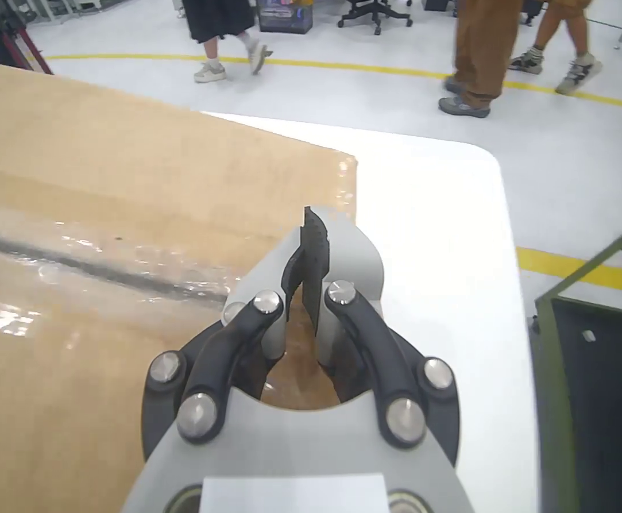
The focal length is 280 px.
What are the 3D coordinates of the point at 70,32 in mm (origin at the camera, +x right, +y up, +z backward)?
(-2785, 2568, -2698)

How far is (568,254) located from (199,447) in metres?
1.363

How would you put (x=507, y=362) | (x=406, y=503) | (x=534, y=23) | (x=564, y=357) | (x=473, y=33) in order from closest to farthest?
(x=406, y=503)
(x=507, y=362)
(x=564, y=357)
(x=473, y=33)
(x=534, y=23)

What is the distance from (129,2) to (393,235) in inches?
201.40

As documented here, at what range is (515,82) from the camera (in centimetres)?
165.0

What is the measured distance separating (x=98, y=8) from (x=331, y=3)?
3.100 meters

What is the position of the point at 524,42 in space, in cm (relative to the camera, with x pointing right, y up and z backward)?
(177.6, 176.1, -199.4)

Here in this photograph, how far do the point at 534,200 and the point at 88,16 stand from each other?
5.125m

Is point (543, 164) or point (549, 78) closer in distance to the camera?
point (543, 164)

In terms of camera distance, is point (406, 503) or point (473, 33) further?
point (473, 33)

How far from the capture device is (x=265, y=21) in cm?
216.7

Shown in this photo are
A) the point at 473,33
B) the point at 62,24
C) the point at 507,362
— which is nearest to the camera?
the point at 507,362

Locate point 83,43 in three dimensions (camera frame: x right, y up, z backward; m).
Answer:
(-2.342, 2.162, -2.440)

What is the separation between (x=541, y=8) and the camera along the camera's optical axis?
81.80 inches

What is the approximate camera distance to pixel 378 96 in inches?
62.81

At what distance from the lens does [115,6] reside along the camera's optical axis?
3.106 m

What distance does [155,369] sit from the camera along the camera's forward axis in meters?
0.068

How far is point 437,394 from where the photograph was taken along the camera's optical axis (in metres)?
0.067

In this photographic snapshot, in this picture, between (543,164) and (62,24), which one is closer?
(543,164)

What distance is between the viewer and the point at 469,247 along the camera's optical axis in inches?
12.78

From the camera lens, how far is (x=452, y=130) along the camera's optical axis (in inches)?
54.95

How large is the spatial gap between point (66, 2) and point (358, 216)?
5.318 m

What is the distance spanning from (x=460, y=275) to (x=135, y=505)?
0.325 metres
